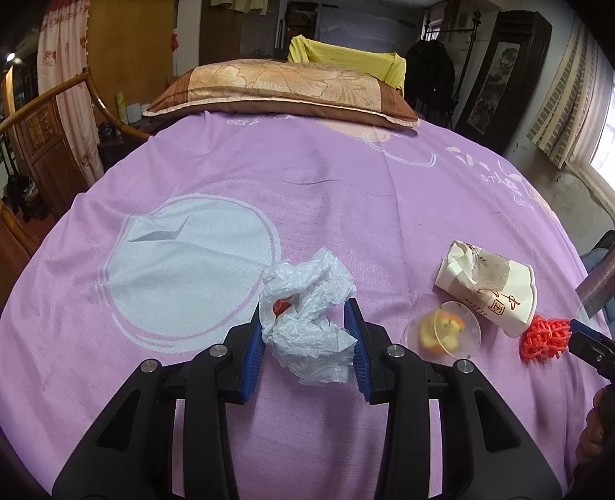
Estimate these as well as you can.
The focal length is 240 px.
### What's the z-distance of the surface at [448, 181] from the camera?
Approximately 32.8 centimetres.

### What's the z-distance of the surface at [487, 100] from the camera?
Approximately 116.9 centimetres.

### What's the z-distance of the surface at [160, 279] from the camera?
Approximately 15.2 centimetres.

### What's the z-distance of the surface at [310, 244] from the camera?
Approximately 19.6 centimetres.

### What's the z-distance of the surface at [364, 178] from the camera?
Approximately 27.8 centimetres.

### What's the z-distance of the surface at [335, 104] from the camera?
Approximately 41.1 centimetres.

